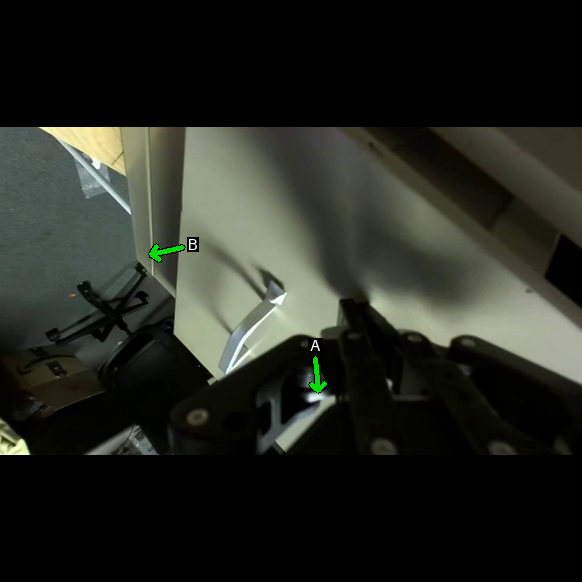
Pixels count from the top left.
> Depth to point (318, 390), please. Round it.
Estimated at 0.12 m.
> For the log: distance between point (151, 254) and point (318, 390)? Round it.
That's roughly 0.37 m.
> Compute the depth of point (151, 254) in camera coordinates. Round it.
0.43 m from the camera.
